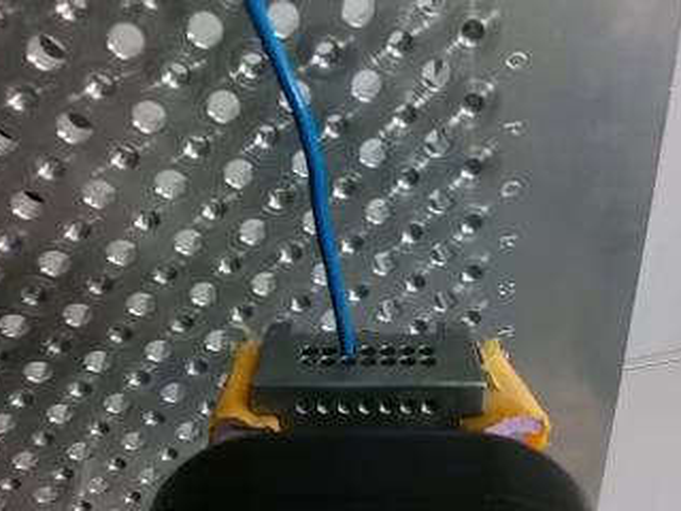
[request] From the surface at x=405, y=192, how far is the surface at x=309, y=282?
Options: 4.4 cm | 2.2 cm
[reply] 4.4 cm
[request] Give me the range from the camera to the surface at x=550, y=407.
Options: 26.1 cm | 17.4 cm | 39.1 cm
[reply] 26.1 cm
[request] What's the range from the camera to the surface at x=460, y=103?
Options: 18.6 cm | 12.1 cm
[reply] 18.6 cm
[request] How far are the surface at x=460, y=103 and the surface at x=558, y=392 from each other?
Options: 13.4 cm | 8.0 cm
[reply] 13.4 cm
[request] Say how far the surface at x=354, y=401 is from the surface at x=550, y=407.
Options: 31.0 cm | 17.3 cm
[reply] 17.3 cm
